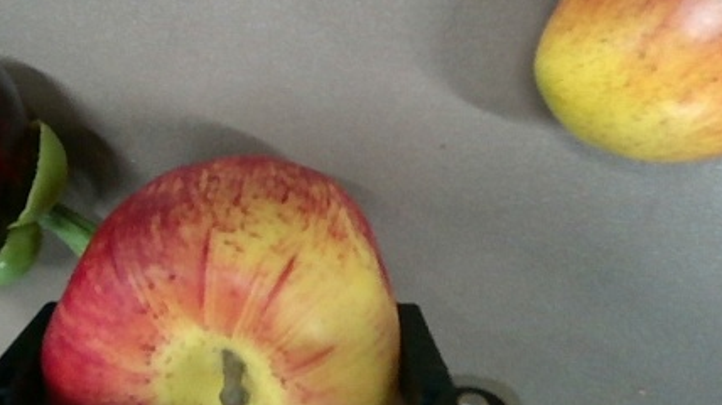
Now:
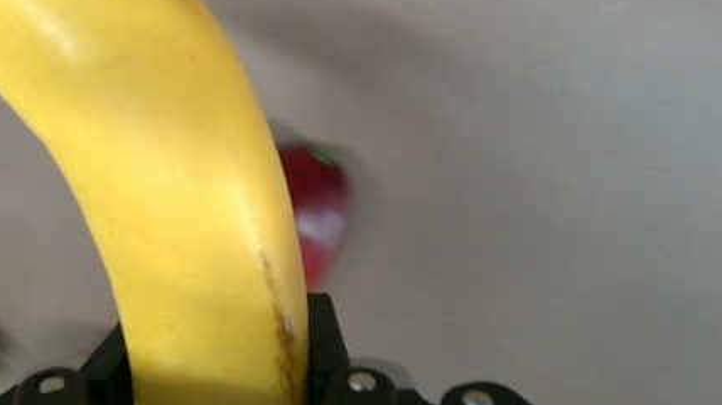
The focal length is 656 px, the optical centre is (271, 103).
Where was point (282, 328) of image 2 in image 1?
moved
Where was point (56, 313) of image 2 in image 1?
[249, 117]
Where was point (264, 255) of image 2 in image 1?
moved
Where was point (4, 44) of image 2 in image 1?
out of view
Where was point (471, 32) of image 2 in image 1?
out of view
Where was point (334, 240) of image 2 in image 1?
out of view
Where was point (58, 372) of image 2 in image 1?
on the gripper
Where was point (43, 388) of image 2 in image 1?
on the gripper
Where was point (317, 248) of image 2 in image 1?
out of view
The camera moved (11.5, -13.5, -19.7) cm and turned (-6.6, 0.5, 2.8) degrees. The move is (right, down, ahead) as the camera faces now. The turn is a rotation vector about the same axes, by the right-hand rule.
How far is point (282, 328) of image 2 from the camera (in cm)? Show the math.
Match in image 1: it moved, so can't triangulate
Depth by eye ≈ 11.3 cm
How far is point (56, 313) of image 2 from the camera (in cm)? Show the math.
Match in image 1: (249, 117)
Lens distortion: small
Corrected for the turn = (249, 117) rotated by (6.6, -0.5, -2.8) degrees = (242, 42)
Parallax in y = 42 - 313 = -271 px
Pixels from centre = 42 - 103 = -61 px
Depth = (focal length * move down - pixels from centre * move ahead) / parallax = (656 * (-13.5) - (-61) * (-19.7)) / (-271) = (-8856 - 1201.7) / (-271) = -10057.7 / (-271) = 37.1 cm
